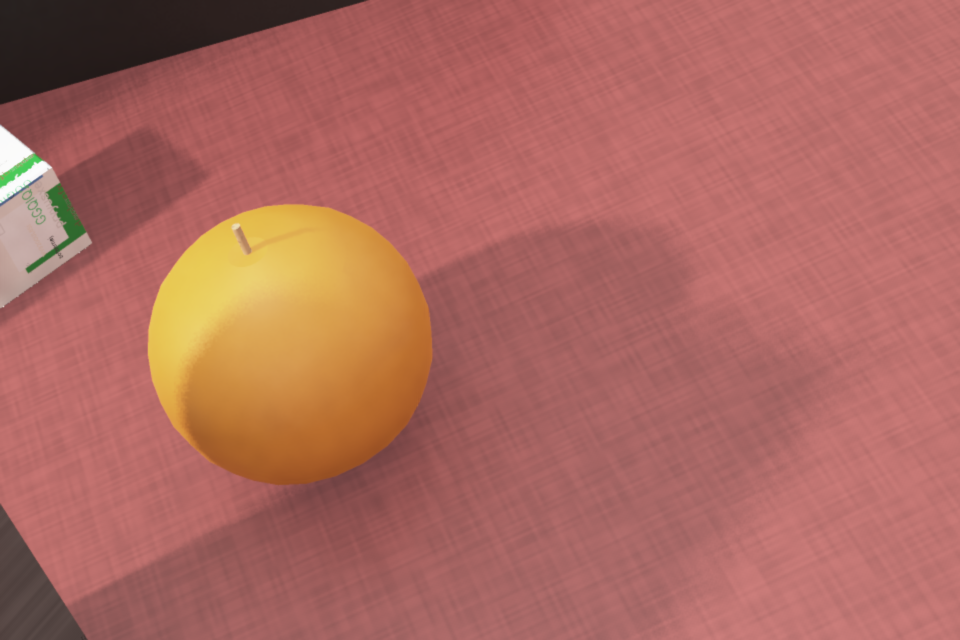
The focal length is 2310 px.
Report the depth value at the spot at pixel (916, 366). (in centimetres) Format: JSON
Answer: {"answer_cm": 66.4}
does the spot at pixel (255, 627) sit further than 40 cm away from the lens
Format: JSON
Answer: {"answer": true}
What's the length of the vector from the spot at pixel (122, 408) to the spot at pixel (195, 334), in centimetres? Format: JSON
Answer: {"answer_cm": 10.1}
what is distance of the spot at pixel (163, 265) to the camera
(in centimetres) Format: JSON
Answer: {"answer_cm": 78.6}
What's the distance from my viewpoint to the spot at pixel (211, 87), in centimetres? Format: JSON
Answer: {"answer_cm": 85.0}
